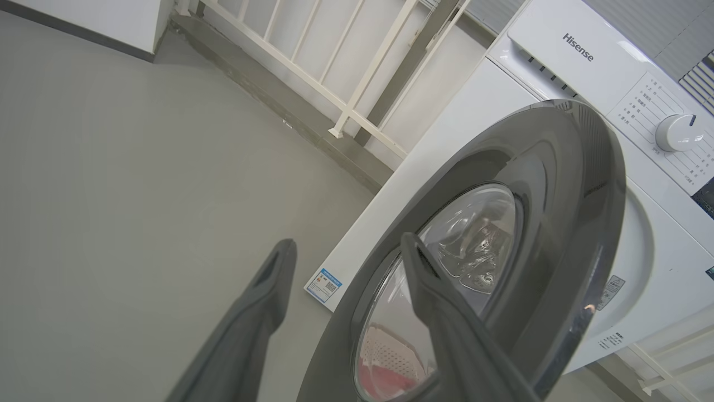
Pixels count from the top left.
Distance of the white railing at column 349, row 111 from the lens?

I'd estimate 1219 millimeters.

Verify: the spot at column 479, row 39 has smaller depth from the camera than the spot at column 311, row 109. Answer yes or no.

Yes.

Which one's nearer, the spot at column 573, row 386 or the spot at column 621, row 120?

The spot at column 621, row 120 is the nearer one.

Along the camera's depth axis, how much farther is the spot at column 218, row 38 than the spot at column 74, row 374?

I'd say 924 millimeters.

how far between the white railing at column 349, row 111 and the spot at column 218, row 38

Straight line: 744 millimeters.

Now find how far the spot at column 479, row 39 is from the spot at column 83, row 146.

roughly 1287 millimeters

Find the distance between the spot at column 311, row 109 and the spot at column 74, row 374.

They're about 1179 millimeters apart.

Looking at this photo, what's the depth of the spot at column 83, row 146?

604 millimeters from the camera.

